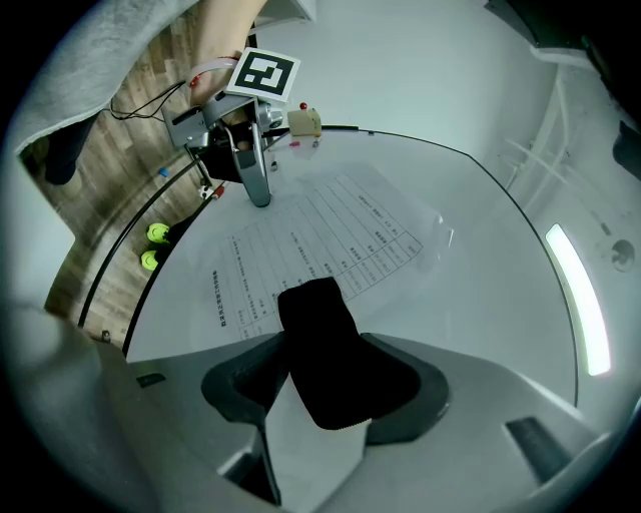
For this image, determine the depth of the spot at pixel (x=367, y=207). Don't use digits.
Nine inches

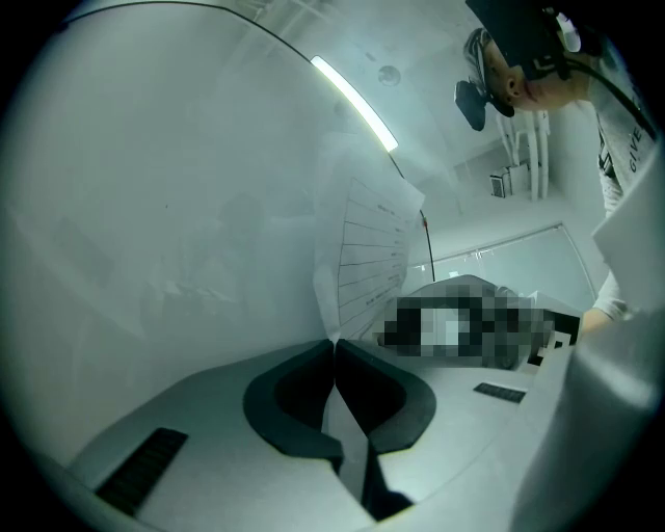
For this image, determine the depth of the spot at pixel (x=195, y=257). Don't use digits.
Three inches

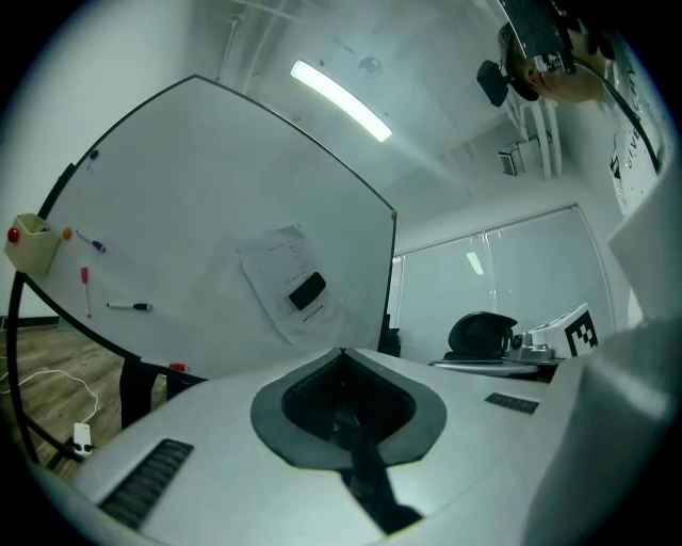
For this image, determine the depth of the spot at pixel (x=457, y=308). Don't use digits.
Sixty-six inches

